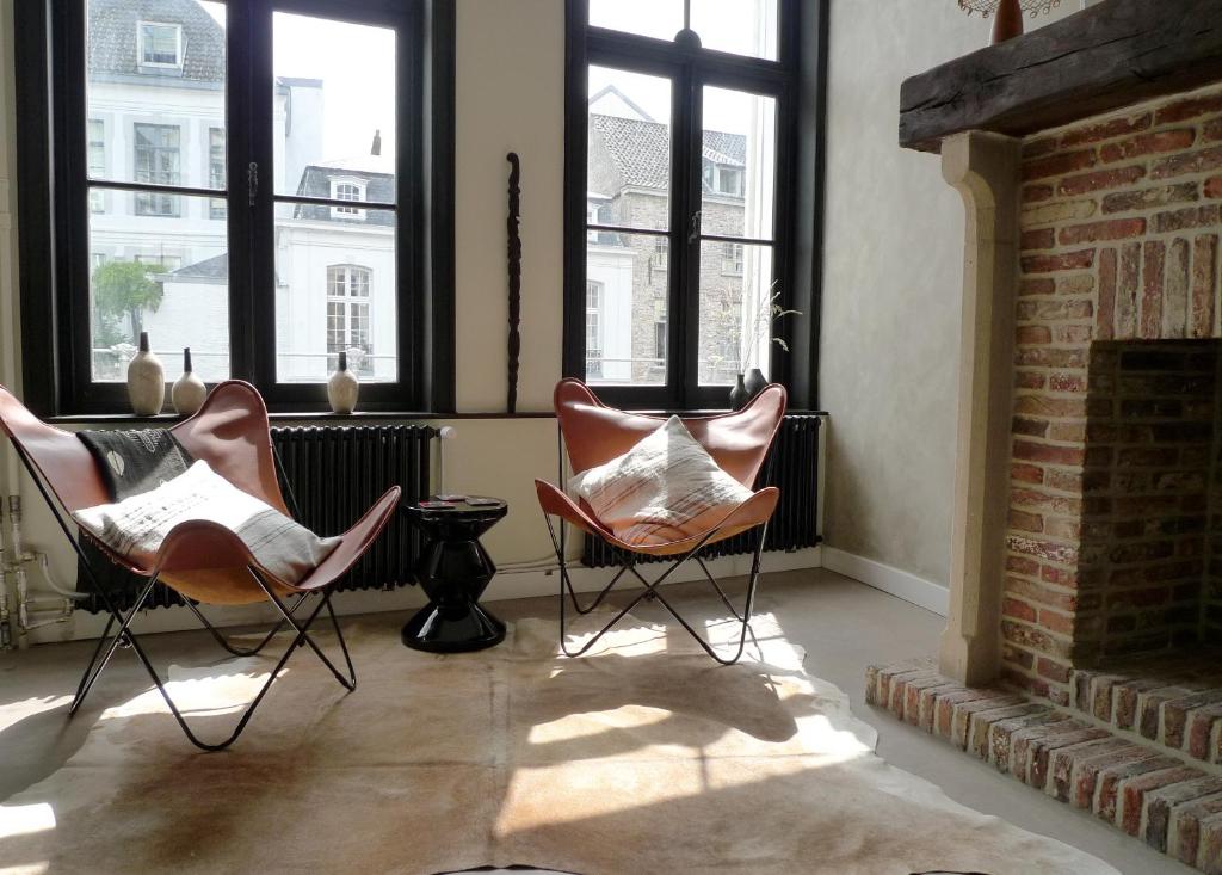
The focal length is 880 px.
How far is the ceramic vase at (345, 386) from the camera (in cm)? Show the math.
Edge pixels: (343, 350), (342, 414)
Real size ~ 25.8 cm
Size in pixels = sqrt((343 - 342)**2 + (414 - 350)**2) = 64 px
Depth = focal length * real size / size in pixels = 880 * 25.8 / 64 = 354.8 cm
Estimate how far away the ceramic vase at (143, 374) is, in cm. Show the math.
Edge pixels: (146, 332), (145, 417)
Real size ~ 30.8 cm
Size in pixels = sqrt((146 - 145)**2 + (417 - 332)**2) = 85 px
Depth = focal length * real size / size in pixels = 880 * 30.8 / 85 = 318.9 cm
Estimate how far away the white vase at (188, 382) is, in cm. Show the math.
Edge pixels: (191, 352), (173, 409)
Real size ~ 22.0 cm
Size in pixels = sqrt((191 - 173)**2 + (409 - 352)**2) = 60 px
Depth = focal length * real size / size in pixels = 880 * 22.0 / 60 = 322.7 cm
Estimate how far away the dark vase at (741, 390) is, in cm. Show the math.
Edge pixels: (739, 373), (739, 410)
Real size ~ 17.3 cm
Size in pixels = 410 - 373 = 37 px
Depth = focal length * real size / size in pixels = 880 * 17.3 / 37 = 411.5 cm
